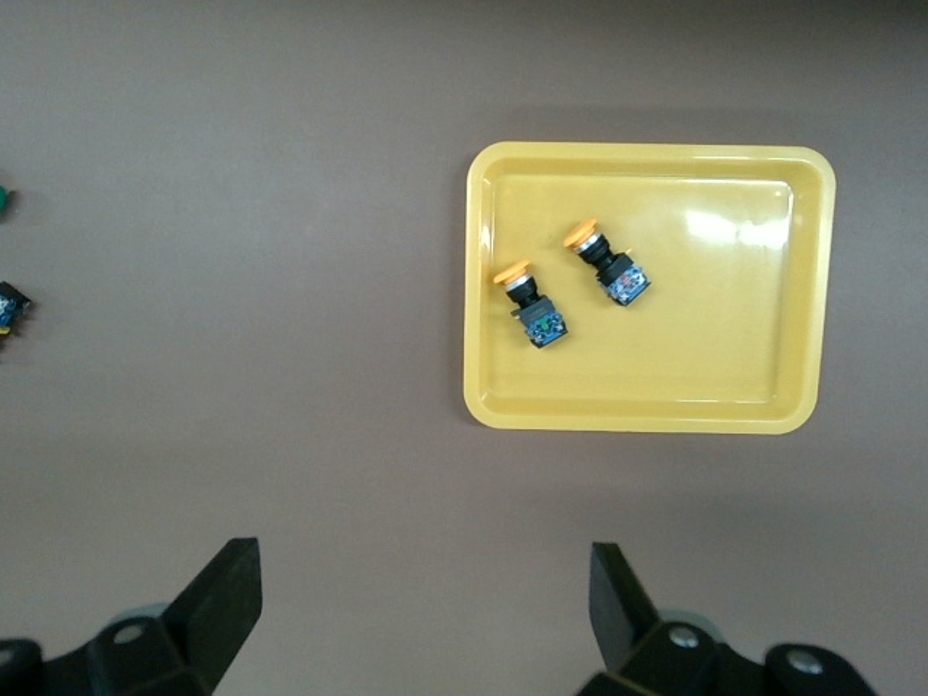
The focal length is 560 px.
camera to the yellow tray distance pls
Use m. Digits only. 0.556
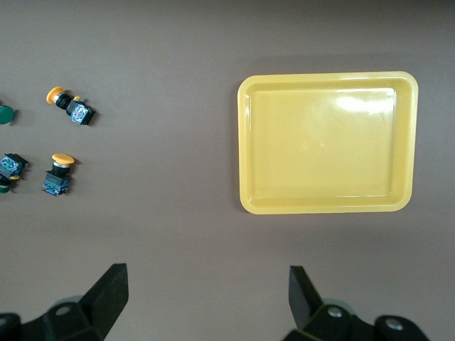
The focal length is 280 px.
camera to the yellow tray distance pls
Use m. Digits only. 0.548
